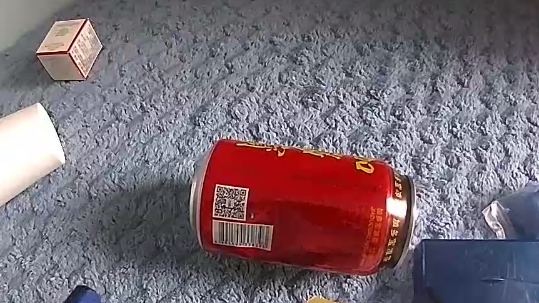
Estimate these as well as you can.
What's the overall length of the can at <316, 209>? 118 millimetres
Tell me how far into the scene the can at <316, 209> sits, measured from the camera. 192 millimetres
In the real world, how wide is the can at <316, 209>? 63 millimetres
